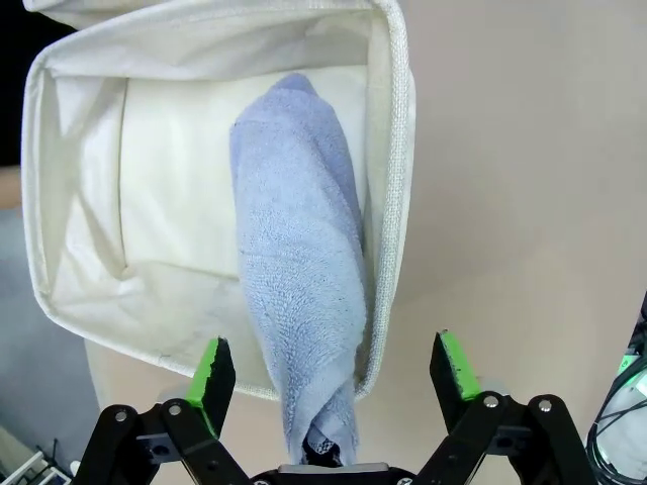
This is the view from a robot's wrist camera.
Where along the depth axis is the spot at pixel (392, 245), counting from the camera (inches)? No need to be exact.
6 inches.
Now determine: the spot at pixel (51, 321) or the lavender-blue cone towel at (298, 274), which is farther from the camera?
The spot at pixel (51, 321).
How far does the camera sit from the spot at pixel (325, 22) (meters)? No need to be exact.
0.18 meters.
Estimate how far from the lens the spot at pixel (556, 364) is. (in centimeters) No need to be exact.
29 centimeters.
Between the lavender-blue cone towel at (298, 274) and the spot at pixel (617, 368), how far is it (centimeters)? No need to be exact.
36 centimeters.
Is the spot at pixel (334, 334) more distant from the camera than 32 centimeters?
Nope.
